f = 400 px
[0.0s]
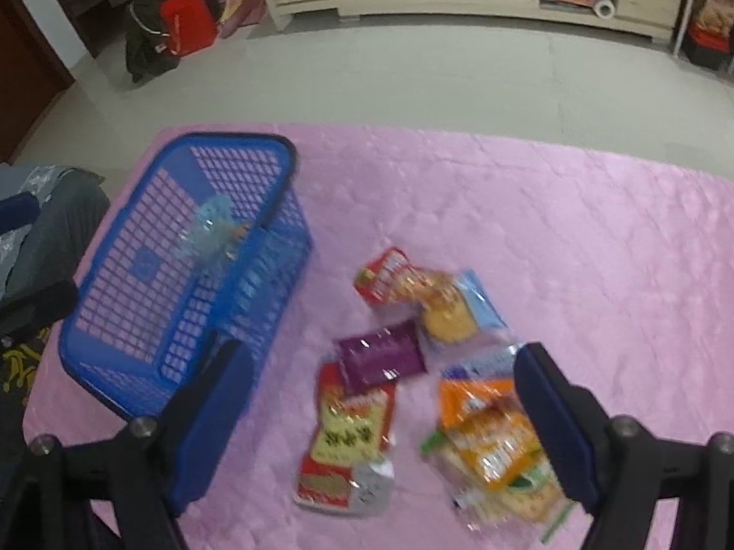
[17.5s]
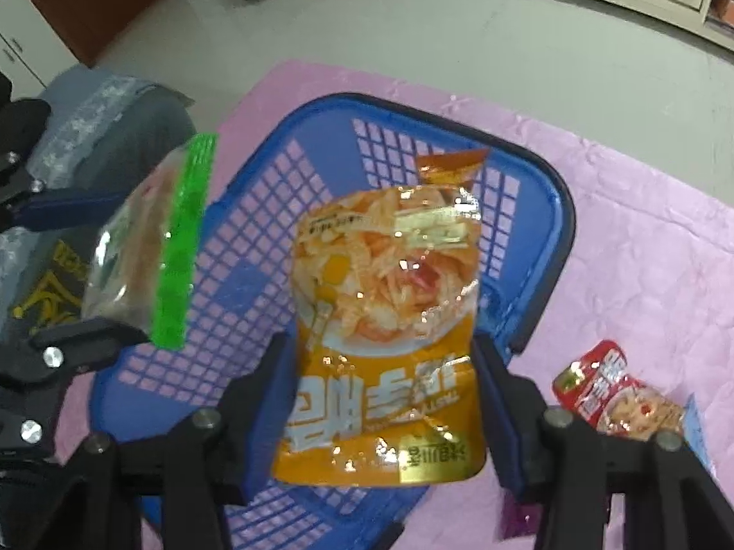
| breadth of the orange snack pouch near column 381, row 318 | 6.0 cm. |
